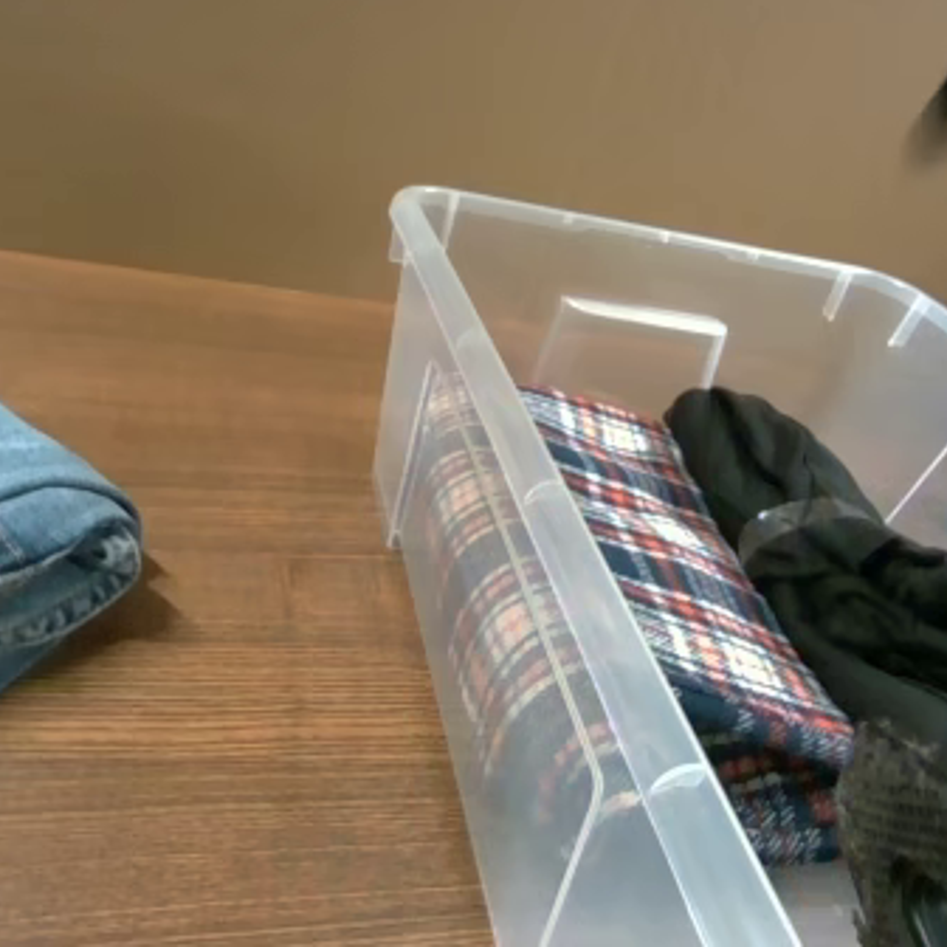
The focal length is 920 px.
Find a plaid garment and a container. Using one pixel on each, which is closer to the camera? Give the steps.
Plaid garment: at (776, 734), depth ≈ 28.2 cm
Container: at (613, 311), depth ≈ 44.4 cm
Comparison: 28.2 < 44.4
Closer to the camera: plaid garment
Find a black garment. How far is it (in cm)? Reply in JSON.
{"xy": [925, 652], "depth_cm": 30.9}
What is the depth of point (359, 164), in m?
0.57
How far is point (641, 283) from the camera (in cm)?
44.3
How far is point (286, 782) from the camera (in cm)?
29.2
